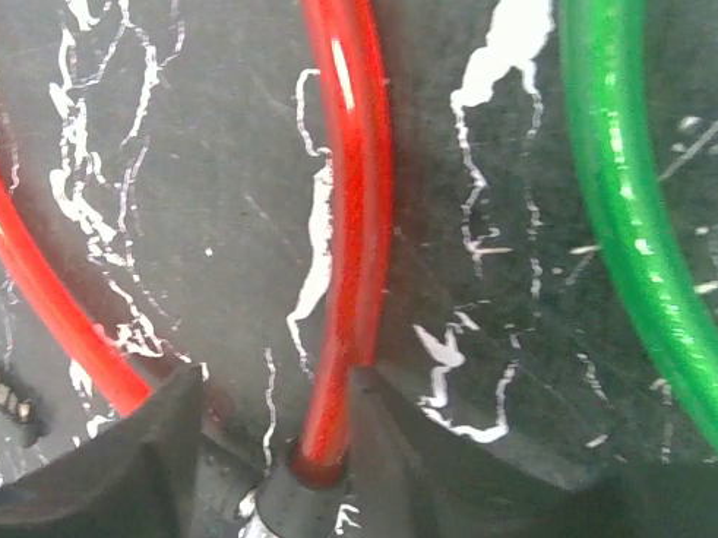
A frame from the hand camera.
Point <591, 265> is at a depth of 0.13 m.
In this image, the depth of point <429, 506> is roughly 0.07 m.
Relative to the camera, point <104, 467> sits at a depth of 0.08 m.
